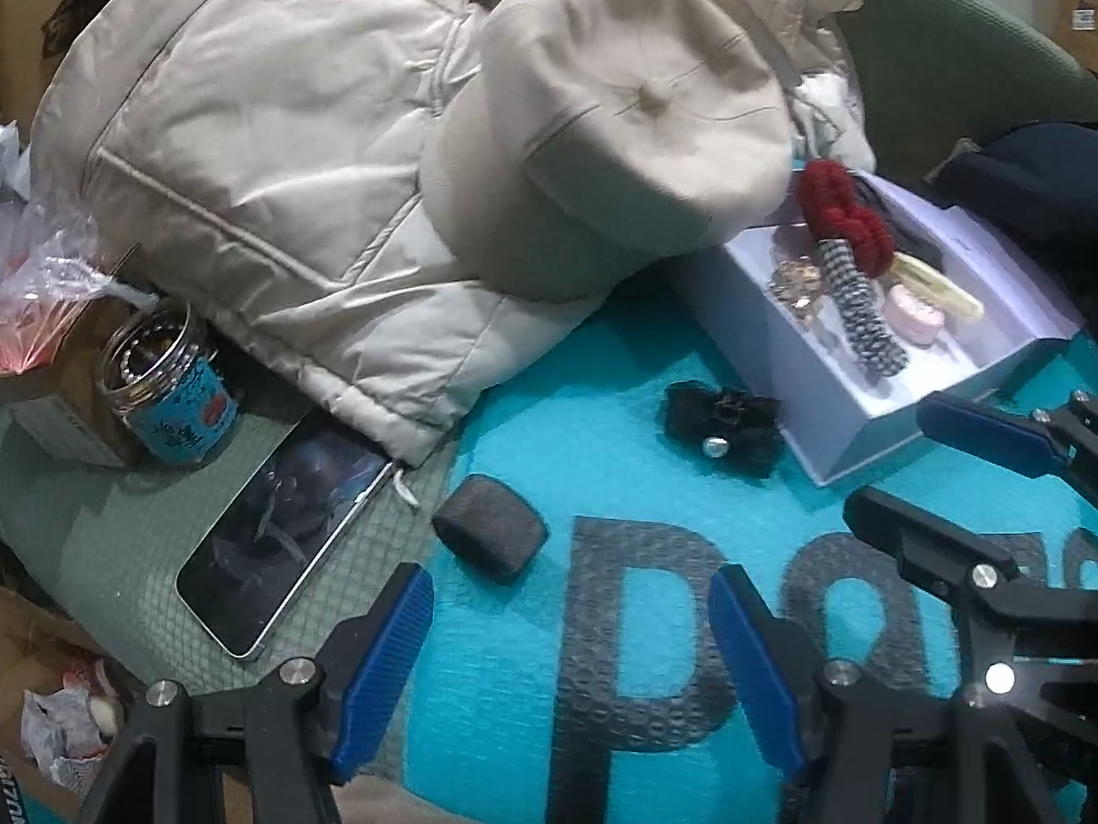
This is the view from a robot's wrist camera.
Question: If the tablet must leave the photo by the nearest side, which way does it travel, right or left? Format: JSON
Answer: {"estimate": "left"}

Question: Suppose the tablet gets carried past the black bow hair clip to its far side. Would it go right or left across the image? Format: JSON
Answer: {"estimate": "right"}

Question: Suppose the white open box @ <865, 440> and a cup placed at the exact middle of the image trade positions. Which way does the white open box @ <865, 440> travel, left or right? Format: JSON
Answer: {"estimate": "left"}

